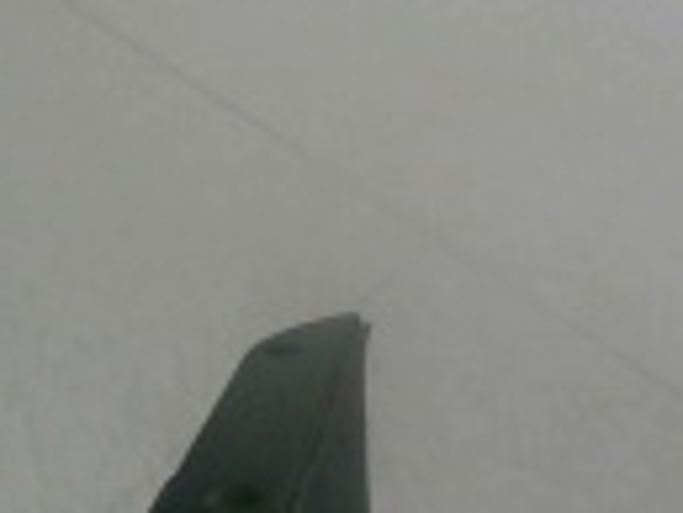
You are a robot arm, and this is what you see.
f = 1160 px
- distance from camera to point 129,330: 16.9 cm.
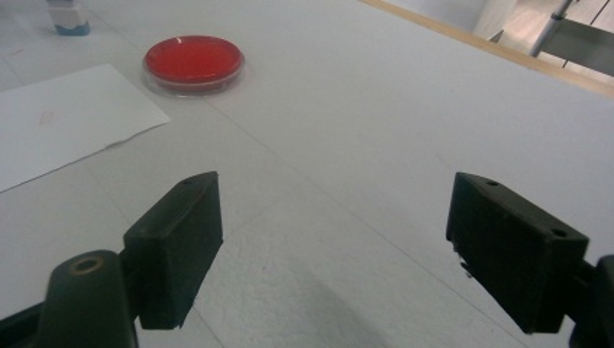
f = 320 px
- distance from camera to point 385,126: 23.8 cm.
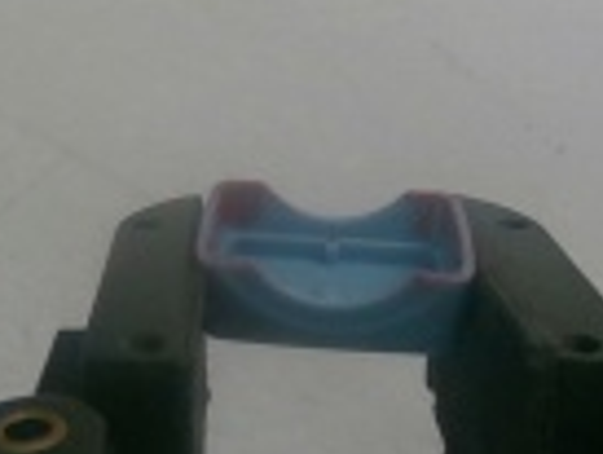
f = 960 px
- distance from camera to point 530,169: 21.2 cm.
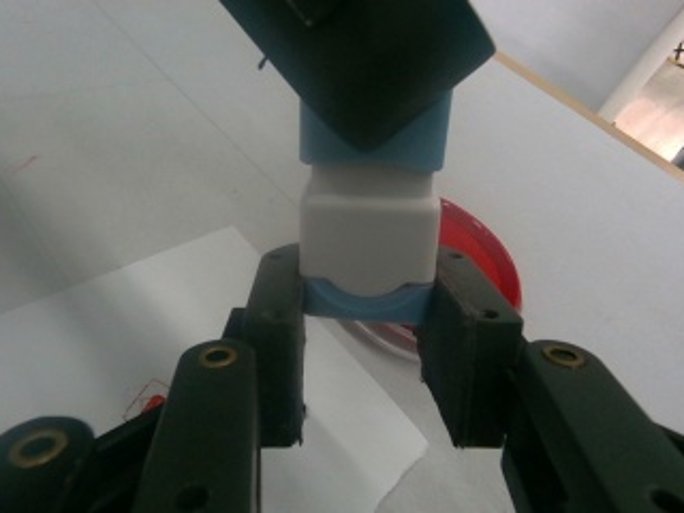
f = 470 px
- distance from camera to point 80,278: 13.9 cm.
